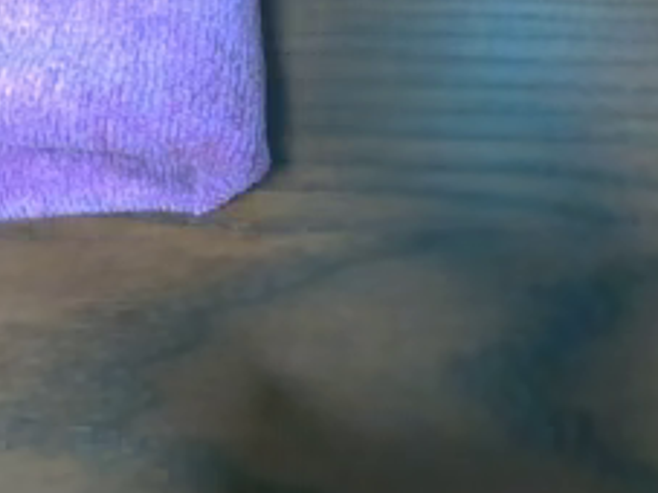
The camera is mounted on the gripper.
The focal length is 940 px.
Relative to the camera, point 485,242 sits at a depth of 21.1 cm.
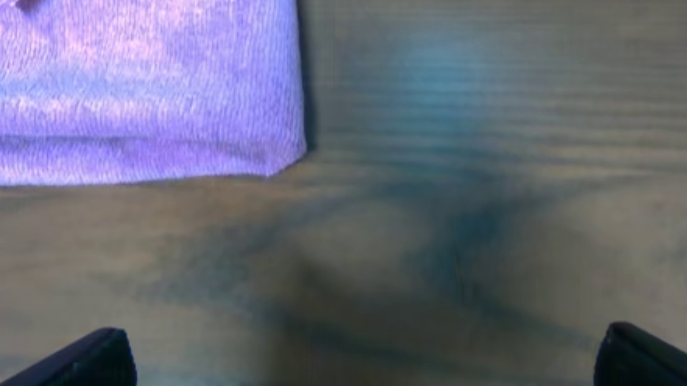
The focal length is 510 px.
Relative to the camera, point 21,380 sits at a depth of 7.3 cm.
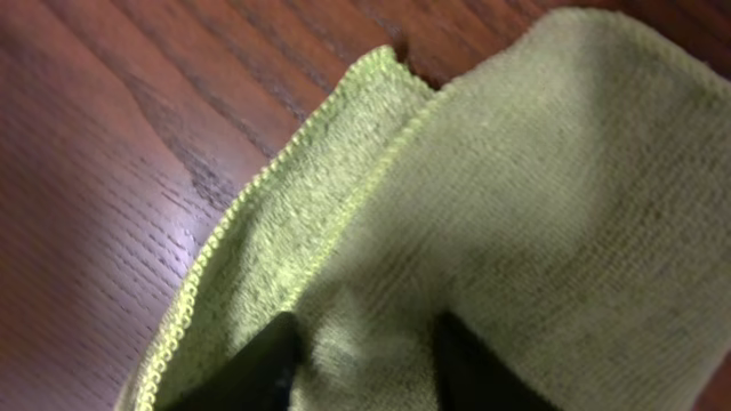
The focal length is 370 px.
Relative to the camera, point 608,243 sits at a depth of 8.6 cm.
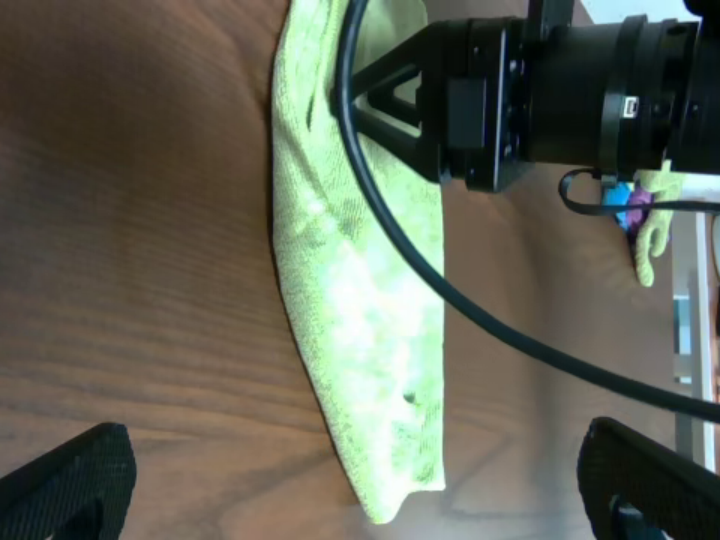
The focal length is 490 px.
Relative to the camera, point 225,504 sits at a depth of 21.7 cm.
